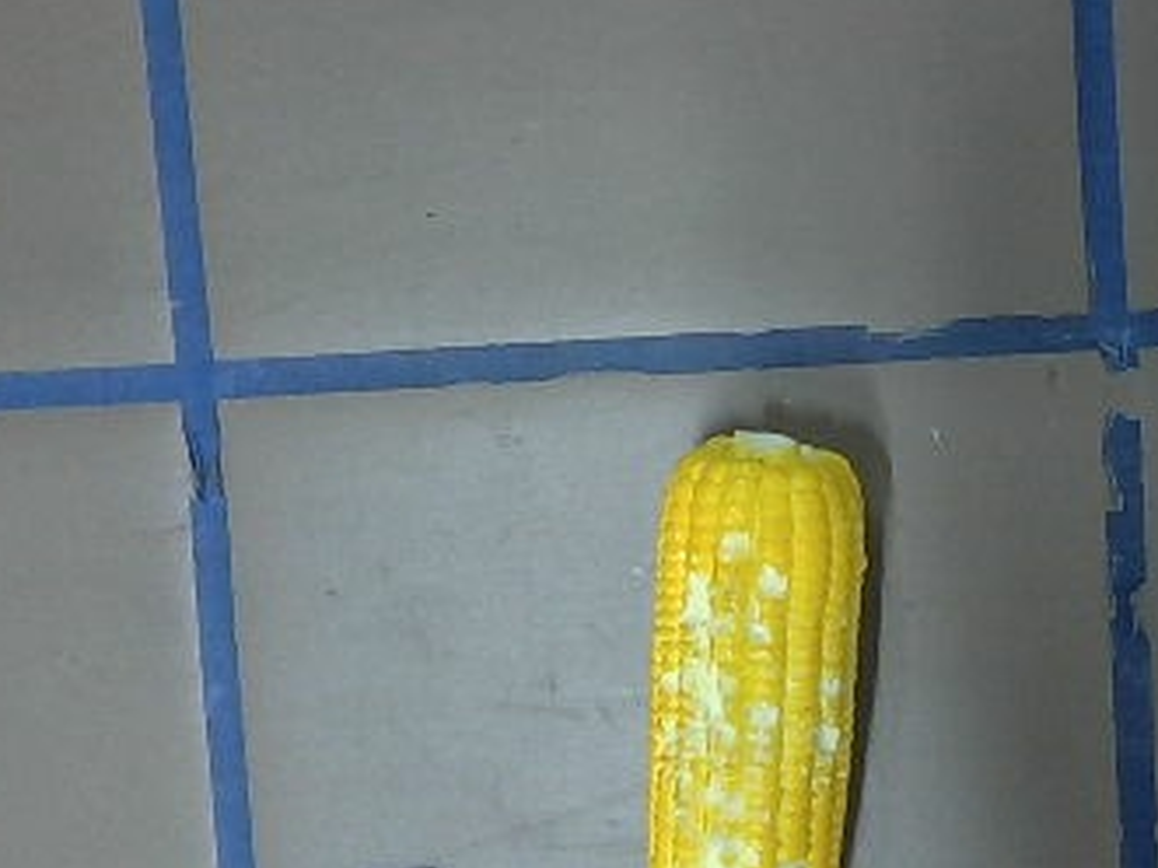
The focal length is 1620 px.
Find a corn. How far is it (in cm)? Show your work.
Pixel: (757, 631)
Endpoints: (650, 789), (846, 798)
Size in the image = √((846 - 650)² + (798 - 789)²) = 196 px
True size ≈ 4.7 cm
Distance = focal length · true size / size in the image = 1620 · 4.7 / 196 = 38.8 cm
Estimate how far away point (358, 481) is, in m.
0.428
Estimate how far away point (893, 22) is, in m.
0.411
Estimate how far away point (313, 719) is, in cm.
43.3
